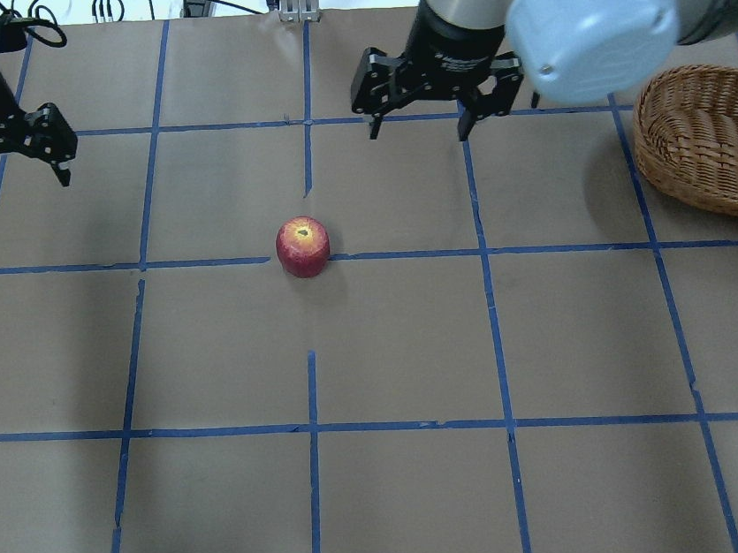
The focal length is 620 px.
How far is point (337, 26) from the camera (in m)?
1.06
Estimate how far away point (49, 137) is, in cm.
65.0
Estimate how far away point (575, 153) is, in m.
0.93
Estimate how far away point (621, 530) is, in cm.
72.0
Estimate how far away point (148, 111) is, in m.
1.01
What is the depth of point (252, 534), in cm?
74.0
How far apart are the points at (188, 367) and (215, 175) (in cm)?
30.2
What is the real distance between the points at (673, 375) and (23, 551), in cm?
84.0
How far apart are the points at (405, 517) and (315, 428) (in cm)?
14.8
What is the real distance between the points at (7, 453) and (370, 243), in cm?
55.9
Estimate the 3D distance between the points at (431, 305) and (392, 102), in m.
0.35
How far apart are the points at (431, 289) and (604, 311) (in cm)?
23.1
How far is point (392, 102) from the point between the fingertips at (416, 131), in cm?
7.7
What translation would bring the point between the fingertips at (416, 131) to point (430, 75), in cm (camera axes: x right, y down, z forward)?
-1.3, -1.8, -12.5
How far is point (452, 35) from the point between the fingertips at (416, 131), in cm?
16.2
